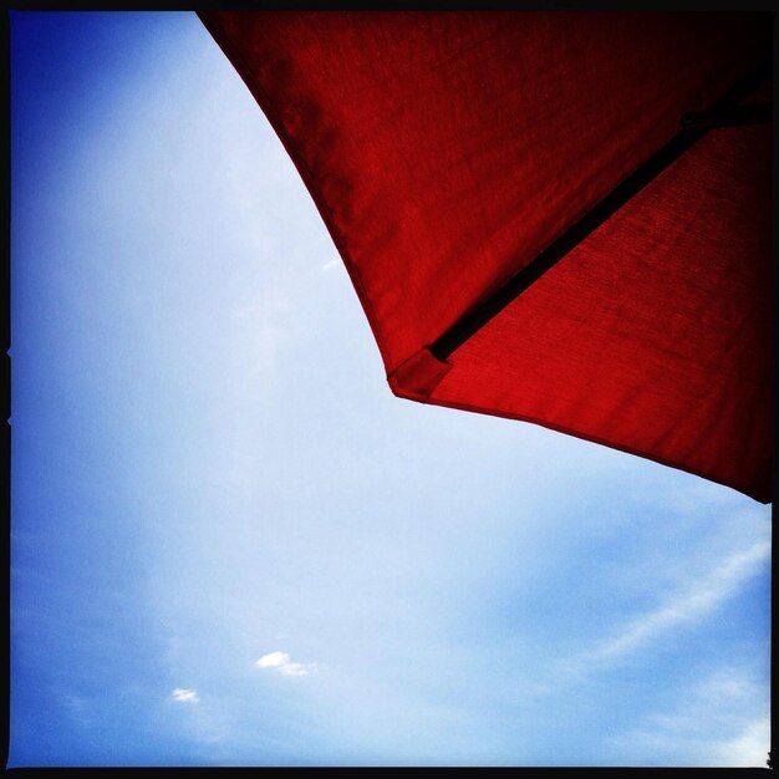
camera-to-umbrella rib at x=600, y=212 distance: 5.0 ft
